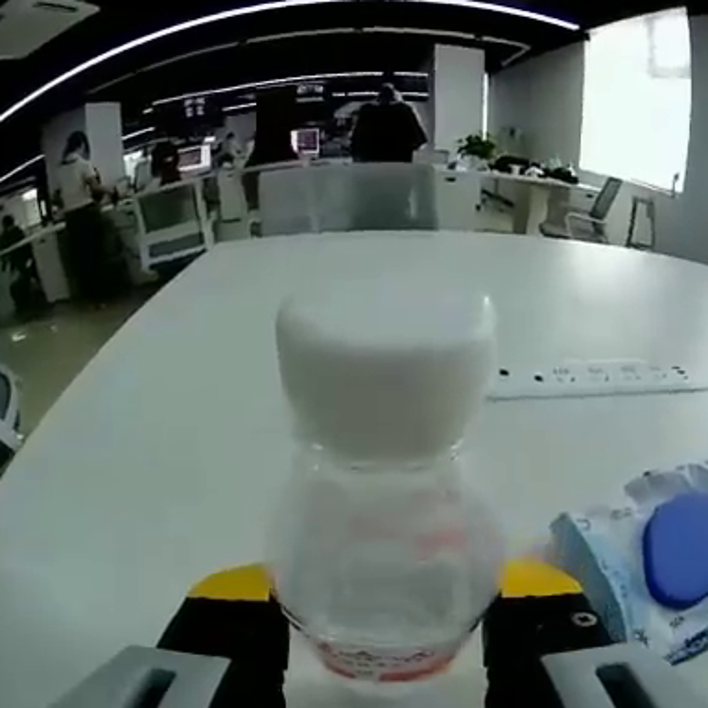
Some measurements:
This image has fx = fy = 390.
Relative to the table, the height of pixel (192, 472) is 0.0cm.
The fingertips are 8.0cm off the table.
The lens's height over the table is 19.5cm.
